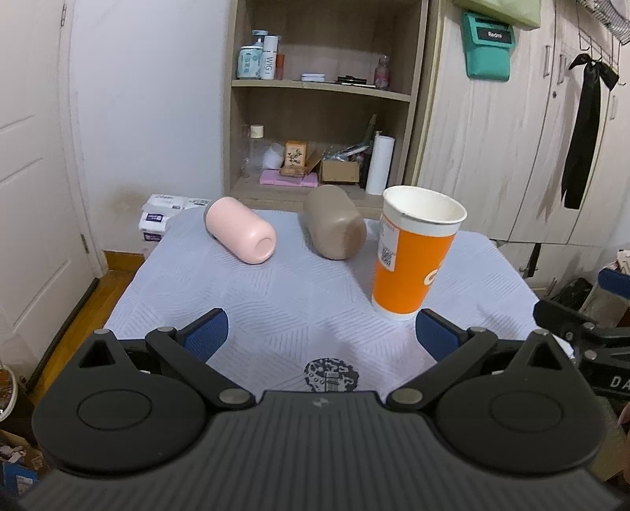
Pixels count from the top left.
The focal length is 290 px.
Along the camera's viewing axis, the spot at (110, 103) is 0.902 m out.
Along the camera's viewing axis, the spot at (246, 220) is 0.365 m out.
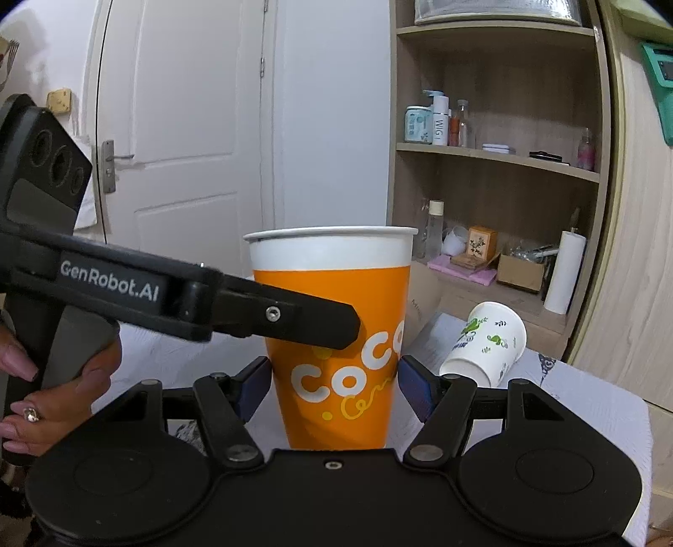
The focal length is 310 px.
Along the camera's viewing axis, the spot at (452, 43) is 0.546 m out.
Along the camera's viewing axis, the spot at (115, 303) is 0.068 m out.
